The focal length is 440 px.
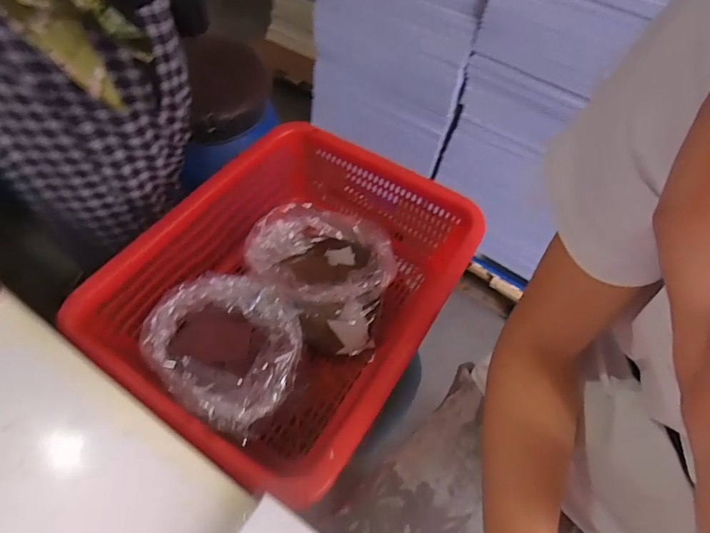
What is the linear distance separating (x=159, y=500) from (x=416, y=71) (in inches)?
39.96

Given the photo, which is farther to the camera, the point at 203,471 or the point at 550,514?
the point at 203,471

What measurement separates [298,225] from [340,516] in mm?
384

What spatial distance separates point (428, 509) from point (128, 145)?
0.554 meters

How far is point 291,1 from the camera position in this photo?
1958 mm

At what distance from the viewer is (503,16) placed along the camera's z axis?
0.817 metres

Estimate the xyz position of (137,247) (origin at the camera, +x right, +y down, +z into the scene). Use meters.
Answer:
(-0.277, -0.024, 0.556)

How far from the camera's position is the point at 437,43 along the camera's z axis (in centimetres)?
98.0

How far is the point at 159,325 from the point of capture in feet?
1.781

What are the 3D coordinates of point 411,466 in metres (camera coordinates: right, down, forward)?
(0.055, 0.194, 0.424)

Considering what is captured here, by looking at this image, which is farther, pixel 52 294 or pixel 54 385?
pixel 52 294

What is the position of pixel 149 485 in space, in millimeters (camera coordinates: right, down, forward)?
(-163, 174, 347)

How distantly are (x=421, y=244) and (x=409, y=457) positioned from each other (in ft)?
1.142

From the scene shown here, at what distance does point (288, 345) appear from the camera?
0.522 m

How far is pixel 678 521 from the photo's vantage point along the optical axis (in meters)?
0.296

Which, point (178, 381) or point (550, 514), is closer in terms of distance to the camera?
point (550, 514)

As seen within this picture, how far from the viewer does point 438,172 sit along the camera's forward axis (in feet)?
3.794

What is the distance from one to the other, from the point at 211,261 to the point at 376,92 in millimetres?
708

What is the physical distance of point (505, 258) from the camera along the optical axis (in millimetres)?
1217

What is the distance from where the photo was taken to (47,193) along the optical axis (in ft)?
1.983

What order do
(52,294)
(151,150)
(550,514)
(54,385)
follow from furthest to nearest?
(52,294) → (151,150) → (54,385) → (550,514)

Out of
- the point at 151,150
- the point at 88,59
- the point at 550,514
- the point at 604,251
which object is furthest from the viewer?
the point at 151,150

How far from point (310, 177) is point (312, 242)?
13.1 centimetres
